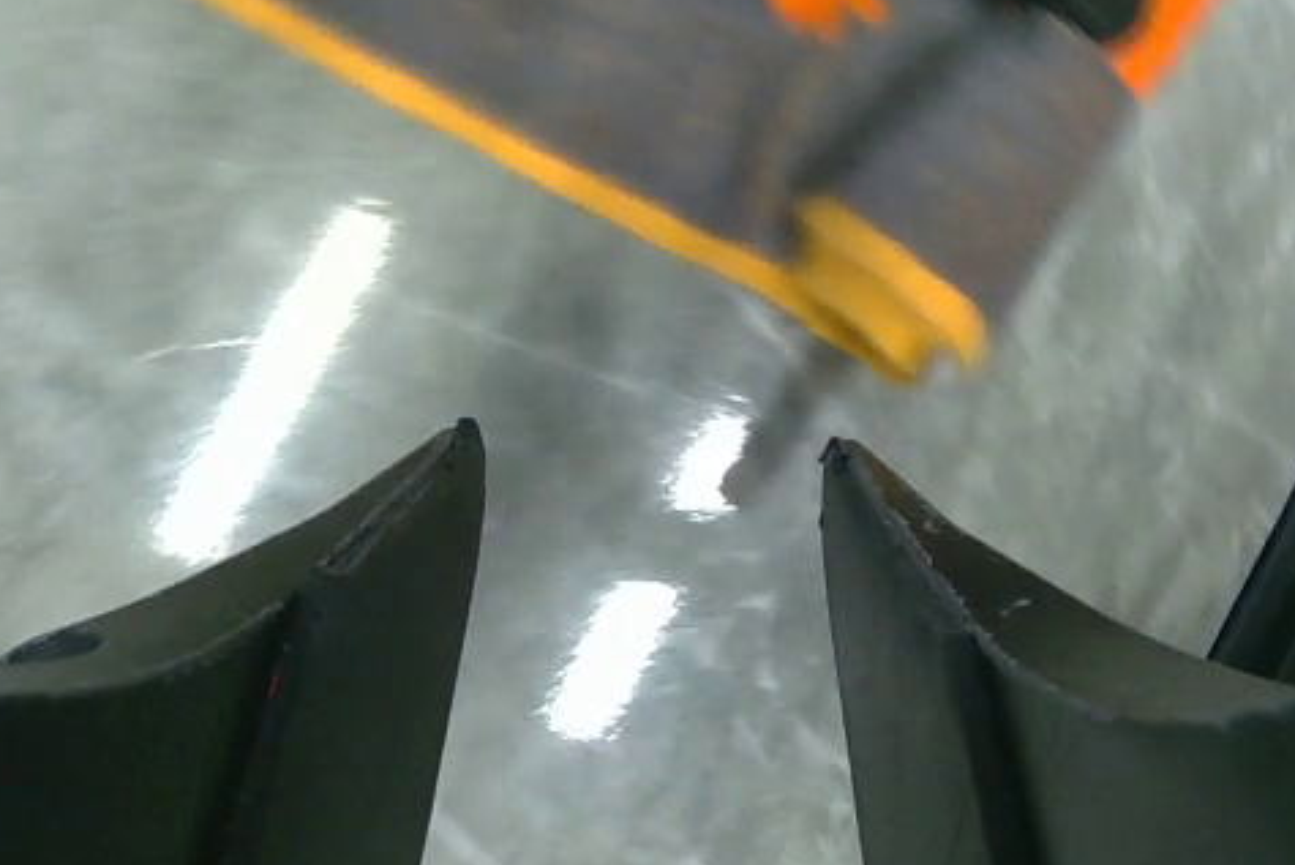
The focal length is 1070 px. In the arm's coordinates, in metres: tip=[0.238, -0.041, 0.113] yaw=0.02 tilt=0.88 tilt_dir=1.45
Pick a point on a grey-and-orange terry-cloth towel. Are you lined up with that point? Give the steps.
Grey-and-orange terry-cloth towel: pixel (702, 15)
Where the gripper would land if lowered straight down: (597, 405)
Error right in the image ≈ 0.024 m
Error up in the image ≈ 0.093 m
Image right, in the arm's axes = (cos(yaw), sin(yaw)) = (cos(0.02), sin(0.02)) = (1.000, 0.020)
Image up, in the arm's axes = (-sin(yaw), cos(yaw)) = (-0.020, 1.000)
Move = error right * image right + error up * image up = 0.024 * (1.000, 0.020) + 0.093 * (-0.020, 1.000) = (0.022, 0.093) m
Goal = tip + move = (0.238, -0.041) + (0.022, 0.093) = (0.260, 0.052) m
Length of the move = sqrt(0.022^2 + 0.093^2) = 0.096 m
Lined up (within 0.02 m)? 0.096 >= 0.02, so no
